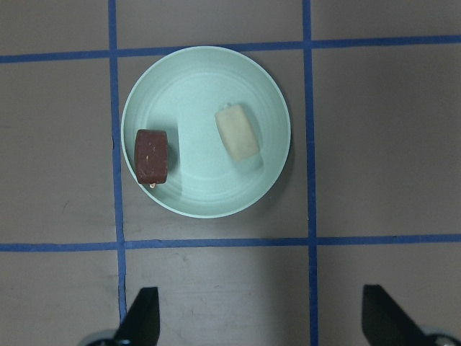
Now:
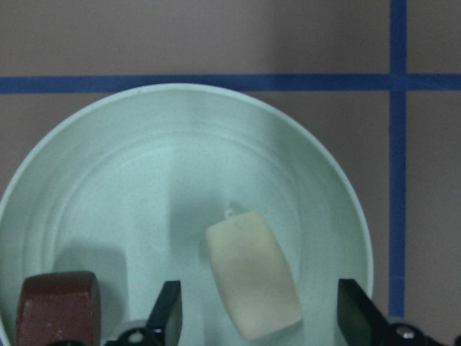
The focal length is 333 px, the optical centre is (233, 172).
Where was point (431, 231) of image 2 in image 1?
[327, 118]
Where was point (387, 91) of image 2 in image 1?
[302, 49]
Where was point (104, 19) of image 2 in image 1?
[168, 21]
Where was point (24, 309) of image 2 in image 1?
[140, 138]
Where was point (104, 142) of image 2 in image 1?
[169, 76]
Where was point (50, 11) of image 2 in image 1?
[144, 18]
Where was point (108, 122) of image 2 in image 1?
[171, 66]
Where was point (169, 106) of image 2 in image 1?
[198, 58]
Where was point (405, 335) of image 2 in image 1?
on the gripper
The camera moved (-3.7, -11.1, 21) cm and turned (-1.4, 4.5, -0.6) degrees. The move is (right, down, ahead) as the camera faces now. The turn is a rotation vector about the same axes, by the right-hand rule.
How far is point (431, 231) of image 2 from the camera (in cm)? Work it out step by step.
Match in image 1: (327, 118)
Lens distortion: small
With the camera's turn undone = (327, 118) rotated by (1.4, -4.5, 0.6) degrees = (300, 112)
Shift in x = 300 − 431 = -131 px
Pixels from centre = 300 − 233 = 67 px
Depth = (focal length × move right − pixels from centre × move ahead) ÷ shift = (333 × (-3.7) − 67 × 21) ÷ (-131) = (-1232.1 − 1407) ÷ (-131) = -2639.1 ÷ (-131) = 20.1 cm
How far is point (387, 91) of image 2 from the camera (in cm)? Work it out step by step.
Match in image 1: (302, 49)
Lens distortion: small
With the camera's turn undone = (302, 49) rotated by (1.4, -4.5, 0.6) degrees = (277, 42)
Shift in x = 277 − 387 = -110 px
Pixels from centre = 277 − 233 = 44 px
Depth = (focal length × move right − pixels from centre × move ahead) ÷ shift = (333 × (-3.7) − 44 × 21) ÷ (-110) = (-1232.1 − 924) ÷ (-110) = -2156.1 ÷ (-110) = 19.6 cm
